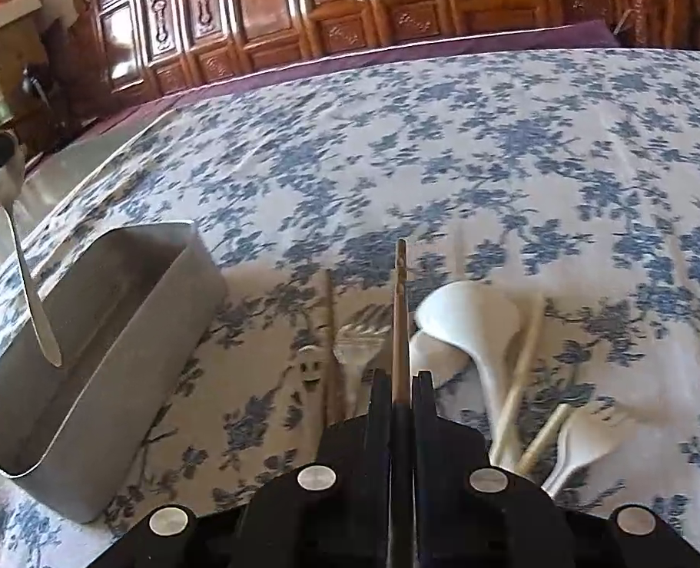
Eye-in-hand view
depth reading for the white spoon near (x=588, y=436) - 177 mm
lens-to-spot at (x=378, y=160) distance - 425 mm
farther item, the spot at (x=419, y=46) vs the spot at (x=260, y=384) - the spot at (x=419, y=46)
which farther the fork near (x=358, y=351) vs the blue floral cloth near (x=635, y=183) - the blue floral cloth
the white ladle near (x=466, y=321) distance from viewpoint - 221 mm
